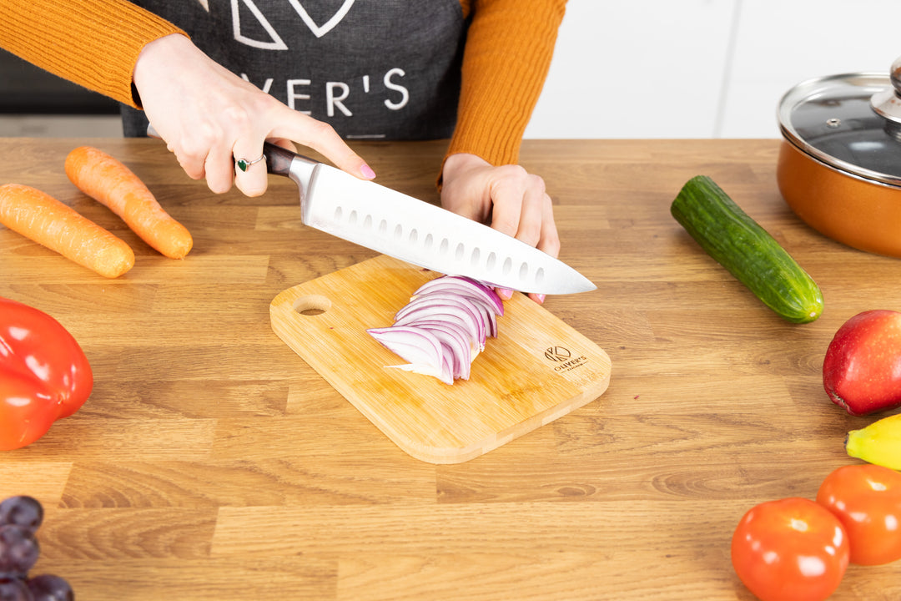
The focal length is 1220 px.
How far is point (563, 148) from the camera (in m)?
1.09
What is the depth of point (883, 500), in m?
0.68
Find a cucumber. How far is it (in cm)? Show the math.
Position in the image: (747, 249)
Edge pixels: (682, 189), (817, 316)
Span in the image = √((817 − 682)² + (316 − 189)²) = 185 px
True span ≈ 13.7 cm
Depth = focal length × true span ÷ span in the image = 1220 × 13.7 ÷ 185 = 90.3 cm
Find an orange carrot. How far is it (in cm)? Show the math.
Position in the image: (127, 199)
Edge pixels: (71, 151), (188, 252)
Span in the image = √((188 − 71)² + (252 − 151)²) = 155 px
True span ≈ 11.8 cm
Depth = focal length × true span ÷ span in the image = 1220 × 11.8 ÷ 155 = 92.9 cm
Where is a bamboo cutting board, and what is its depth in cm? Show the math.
Position in the image: (420, 401)
Edge pixels: (272, 320), (594, 398)
Span in the image = √((594 − 272)² + (398 − 320)²) = 331 px
True span ≈ 21.8 cm
Depth = focal length × true span ÷ span in the image = 1220 × 21.8 ÷ 331 = 80.4 cm
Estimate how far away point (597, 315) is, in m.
0.87
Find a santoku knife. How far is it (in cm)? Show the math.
Position in the image: (417, 228)
Edge pixels: (150, 127), (590, 290)
Span in the image = √((590 − 150)² + (290 − 127)²) = 469 px
True span ≈ 32.5 cm
Depth = focal length × true span ÷ span in the image = 1220 × 32.5 ÷ 469 = 84.5 cm
